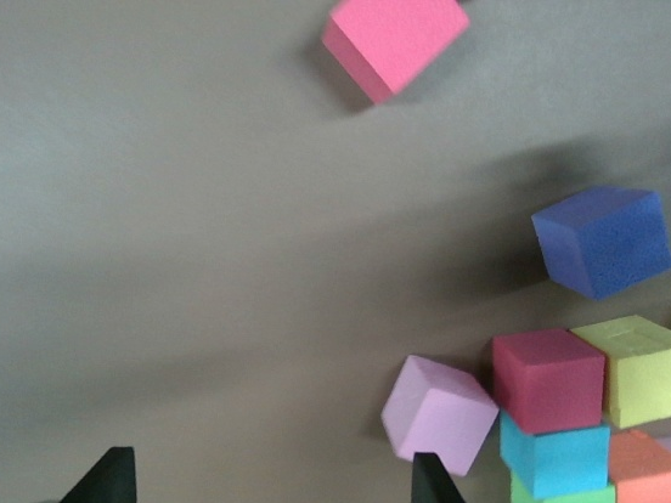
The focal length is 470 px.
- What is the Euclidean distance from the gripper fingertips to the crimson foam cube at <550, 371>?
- 26.8 cm, roughly.
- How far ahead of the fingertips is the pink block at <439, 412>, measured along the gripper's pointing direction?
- Estimated 18.6 cm.
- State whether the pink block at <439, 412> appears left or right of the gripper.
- Right, that's it.
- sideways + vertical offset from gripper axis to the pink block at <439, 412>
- It's 11.2 cm right and 4.1 cm down.
